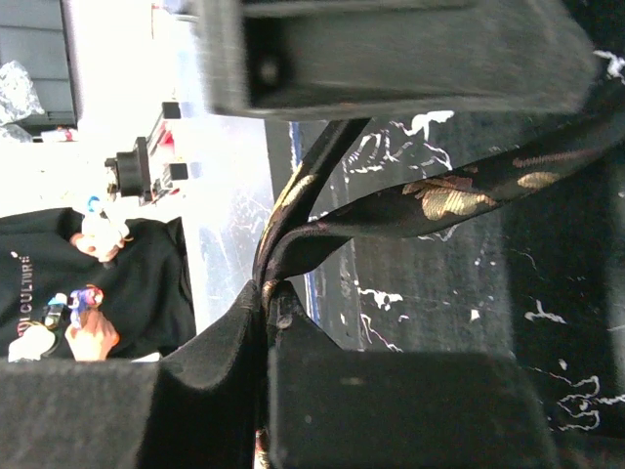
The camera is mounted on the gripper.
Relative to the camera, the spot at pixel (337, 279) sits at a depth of 31.6 centimeters.
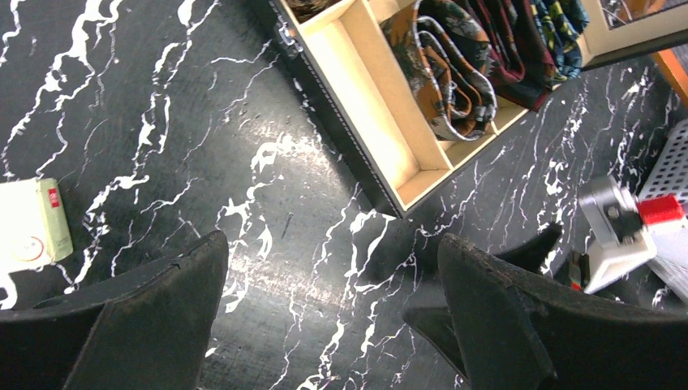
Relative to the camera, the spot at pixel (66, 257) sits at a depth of 25.3 centimeters.
